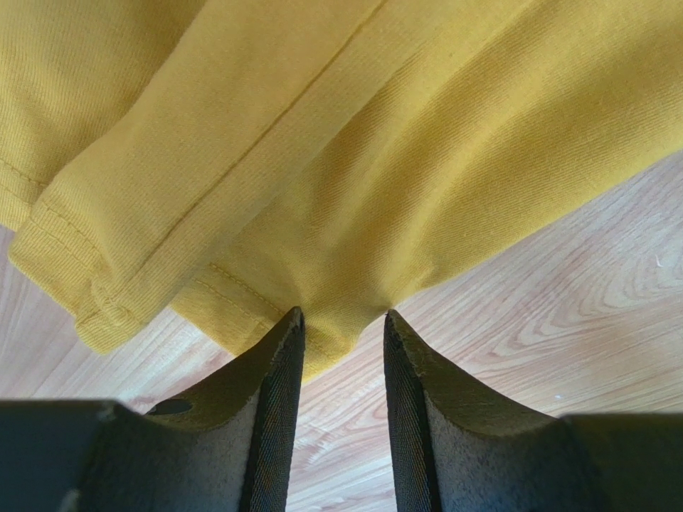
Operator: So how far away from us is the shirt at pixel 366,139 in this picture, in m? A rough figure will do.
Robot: 0.11
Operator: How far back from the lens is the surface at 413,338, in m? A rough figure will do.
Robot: 0.12
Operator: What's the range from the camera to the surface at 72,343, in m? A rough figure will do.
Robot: 0.19
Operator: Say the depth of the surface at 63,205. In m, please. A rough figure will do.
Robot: 0.12
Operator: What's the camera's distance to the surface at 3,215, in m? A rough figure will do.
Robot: 0.13
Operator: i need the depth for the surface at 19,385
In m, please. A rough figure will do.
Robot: 0.22
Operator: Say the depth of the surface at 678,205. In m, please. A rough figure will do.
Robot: 0.12
